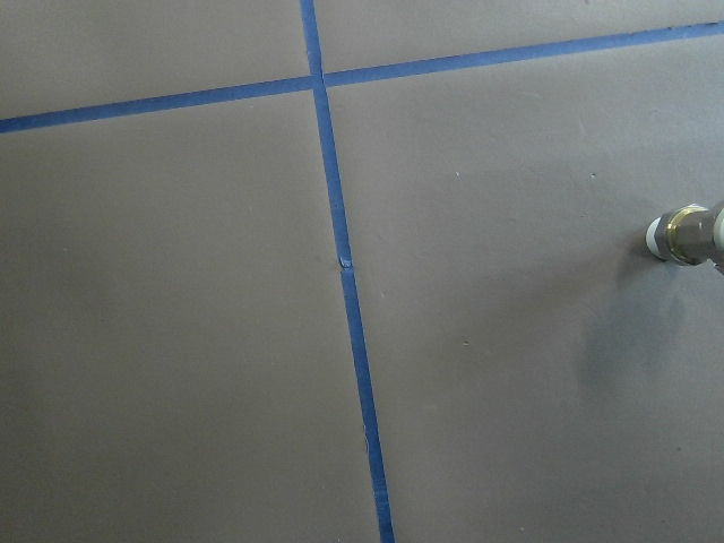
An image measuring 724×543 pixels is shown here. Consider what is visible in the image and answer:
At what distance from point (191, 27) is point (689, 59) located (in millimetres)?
369

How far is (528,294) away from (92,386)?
0.32 meters

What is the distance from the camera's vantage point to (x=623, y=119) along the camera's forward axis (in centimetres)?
39.0

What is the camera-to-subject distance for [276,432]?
379 mm

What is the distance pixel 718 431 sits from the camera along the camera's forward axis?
388 millimetres

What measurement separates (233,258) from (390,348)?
0.13m

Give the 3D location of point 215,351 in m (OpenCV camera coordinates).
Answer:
(-0.106, 0.055, 0.379)

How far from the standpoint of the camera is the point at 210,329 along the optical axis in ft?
1.24

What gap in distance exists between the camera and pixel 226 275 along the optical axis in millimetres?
380

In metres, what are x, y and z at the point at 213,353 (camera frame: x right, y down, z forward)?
(-0.107, 0.057, 0.379)

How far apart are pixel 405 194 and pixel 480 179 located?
5.6cm

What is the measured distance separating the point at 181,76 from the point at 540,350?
1.077 feet

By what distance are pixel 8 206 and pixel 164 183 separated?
0.11 m

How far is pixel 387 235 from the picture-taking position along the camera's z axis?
384 mm

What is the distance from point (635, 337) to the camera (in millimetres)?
388

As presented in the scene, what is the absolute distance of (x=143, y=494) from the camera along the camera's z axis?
0.38 meters

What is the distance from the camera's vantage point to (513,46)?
0.39 meters

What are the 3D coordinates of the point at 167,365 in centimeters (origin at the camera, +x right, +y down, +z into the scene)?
(-13.9, 6.6, 37.7)
